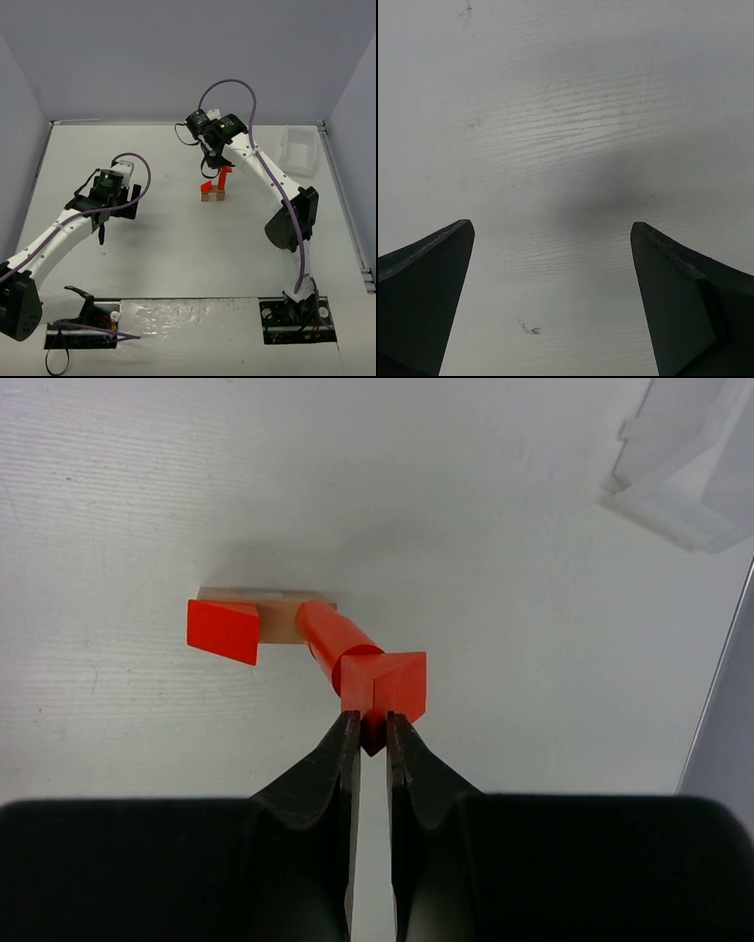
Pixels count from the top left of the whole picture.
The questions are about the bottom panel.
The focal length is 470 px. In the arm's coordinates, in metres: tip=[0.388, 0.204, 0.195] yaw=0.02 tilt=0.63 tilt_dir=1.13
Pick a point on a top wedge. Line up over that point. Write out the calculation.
Top wedge: pixel (383, 686)
Where the gripper would land: (369, 716)
Error right in the picture ≈ 0.007 m
Error up in the picture ≈ 0.008 m
Picture right, in the arm's axes = (cos(yaw), sin(yaw)) = (cos(0.02), sin(0.02)) = (1.000, 0.020)
Picture up, in the arm's axes = (-sin(yaw), cos(yaw)) = (-0.020, 1.000)
Move = error right × picture right + error up × picture up = 0.007 × (1.000, 0.020) + 0.008 × (-0.020, 1.000) = (0.007, 0.008) m
New position = tip + move = (0.388, 0.204) + (0.007, 0.008) = (0.395, 0.212) m
Length of the move = √(0.007² + 0.008²) = 0.011 m
Lined up already (within 0.02 m)? 0.011 < 0.02, so yes
